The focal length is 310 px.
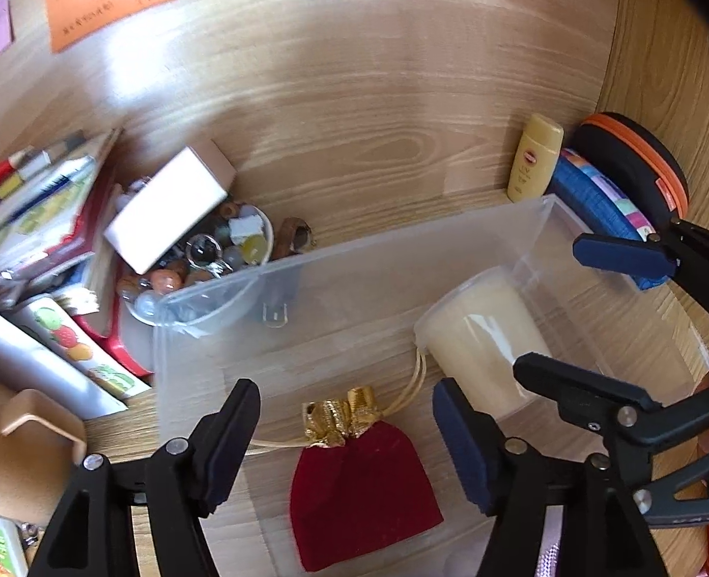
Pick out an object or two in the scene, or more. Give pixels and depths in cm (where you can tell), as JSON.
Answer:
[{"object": "red velvet pouch", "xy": [360, 494], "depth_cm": 12.8}, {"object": "yellow bottle", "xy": [533, 165], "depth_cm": 26.1}, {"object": "white box", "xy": [169, 213], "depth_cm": 14.1}, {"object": "cream lidded tub", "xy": [485, 351], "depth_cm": 13.5}, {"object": "clear plastic bin", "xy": [347, 264]}]

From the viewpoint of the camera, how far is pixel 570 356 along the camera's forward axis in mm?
194

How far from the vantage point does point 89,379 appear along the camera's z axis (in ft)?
0.442

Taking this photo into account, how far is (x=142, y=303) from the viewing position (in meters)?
0.154

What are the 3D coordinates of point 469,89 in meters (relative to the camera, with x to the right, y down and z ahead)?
(0.102, -0.177, 0.224)

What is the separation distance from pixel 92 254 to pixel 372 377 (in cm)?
17.8

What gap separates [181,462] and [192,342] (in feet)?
0.485

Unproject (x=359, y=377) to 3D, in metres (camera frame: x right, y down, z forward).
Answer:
(0.003, 0.055, 0.189)

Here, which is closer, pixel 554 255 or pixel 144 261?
pixel 144 261

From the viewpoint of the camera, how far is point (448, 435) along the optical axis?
94 millimetres

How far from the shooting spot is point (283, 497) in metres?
0.143

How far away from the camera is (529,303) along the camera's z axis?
225mm

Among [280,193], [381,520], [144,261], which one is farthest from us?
[280,193]

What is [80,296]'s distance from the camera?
0.111m

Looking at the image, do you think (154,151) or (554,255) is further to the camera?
(554,255)

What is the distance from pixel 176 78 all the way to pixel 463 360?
0.782ft

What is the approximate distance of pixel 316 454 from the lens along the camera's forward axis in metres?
0.133

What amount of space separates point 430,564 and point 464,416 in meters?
0.114
